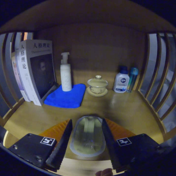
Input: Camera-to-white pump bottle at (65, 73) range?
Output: Looks like 30.4 cm.
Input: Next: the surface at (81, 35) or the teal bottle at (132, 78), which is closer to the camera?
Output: I'd say the surface at (81, 35).
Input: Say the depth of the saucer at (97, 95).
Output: The depth is 30.5 cm.
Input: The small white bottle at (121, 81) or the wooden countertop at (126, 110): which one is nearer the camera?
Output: The wooden countertop is closer to the camera.
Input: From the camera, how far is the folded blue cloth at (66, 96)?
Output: It's roughly 28.4 cm from the lens.
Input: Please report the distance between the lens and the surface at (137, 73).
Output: About 29.4 cm.
